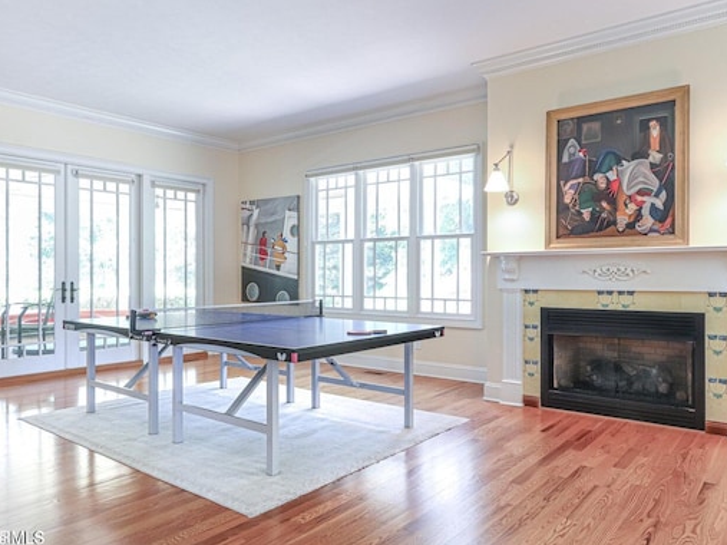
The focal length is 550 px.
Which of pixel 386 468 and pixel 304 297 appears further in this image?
pixel 304 297

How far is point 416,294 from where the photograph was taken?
19.0 ft

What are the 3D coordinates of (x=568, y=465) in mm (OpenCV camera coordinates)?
(1158, 1088, 3096)

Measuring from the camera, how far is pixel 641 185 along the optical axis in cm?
390

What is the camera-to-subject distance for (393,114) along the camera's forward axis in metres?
5.89

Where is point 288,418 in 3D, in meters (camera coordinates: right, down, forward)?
(-0.55, 1.07, 4.07)

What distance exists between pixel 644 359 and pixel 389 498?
94.3 inches

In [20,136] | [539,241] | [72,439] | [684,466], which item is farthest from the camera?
[20,136]

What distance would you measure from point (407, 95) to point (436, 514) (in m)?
4.13

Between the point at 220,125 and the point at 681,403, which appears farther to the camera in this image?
the point at 220,125

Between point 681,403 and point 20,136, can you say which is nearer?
point 681,403

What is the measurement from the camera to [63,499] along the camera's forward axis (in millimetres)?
2666

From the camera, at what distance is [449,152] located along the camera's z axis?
544cm

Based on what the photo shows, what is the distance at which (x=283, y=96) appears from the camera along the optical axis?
5.54 m

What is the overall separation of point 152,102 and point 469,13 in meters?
3.53

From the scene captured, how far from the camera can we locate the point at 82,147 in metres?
6.04

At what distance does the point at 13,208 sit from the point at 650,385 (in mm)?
6025

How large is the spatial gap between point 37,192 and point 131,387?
8.93 feet

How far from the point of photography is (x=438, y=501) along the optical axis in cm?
262

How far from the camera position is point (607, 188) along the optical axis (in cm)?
404

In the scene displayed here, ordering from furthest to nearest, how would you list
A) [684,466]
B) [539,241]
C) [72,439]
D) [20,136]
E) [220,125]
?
1. [220,125]
2. [20,136]
3. [539,241]
4. [72,439]
5. [684,466]

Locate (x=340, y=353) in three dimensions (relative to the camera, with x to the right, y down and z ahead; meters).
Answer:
(-0.12, 0.43, 2.94)

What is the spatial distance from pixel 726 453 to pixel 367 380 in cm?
304
